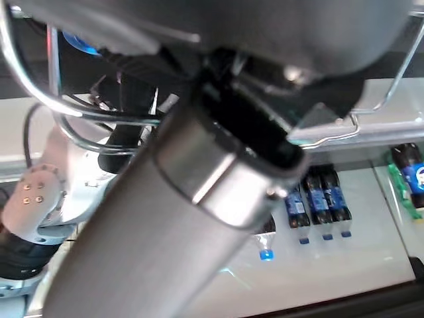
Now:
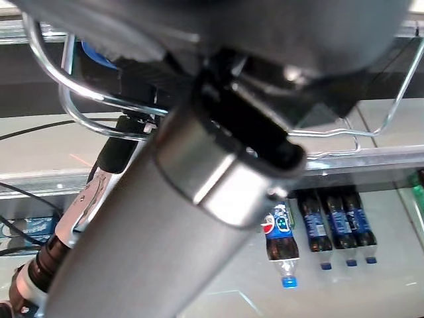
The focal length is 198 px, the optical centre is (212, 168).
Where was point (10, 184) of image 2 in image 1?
out of view
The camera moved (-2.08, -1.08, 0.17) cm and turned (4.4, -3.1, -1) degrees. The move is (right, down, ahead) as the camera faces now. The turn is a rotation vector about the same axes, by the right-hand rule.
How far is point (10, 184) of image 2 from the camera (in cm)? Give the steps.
Same point in image 1: out of view, so can't triangulate
Depth by eye ≈ 39.1 cm
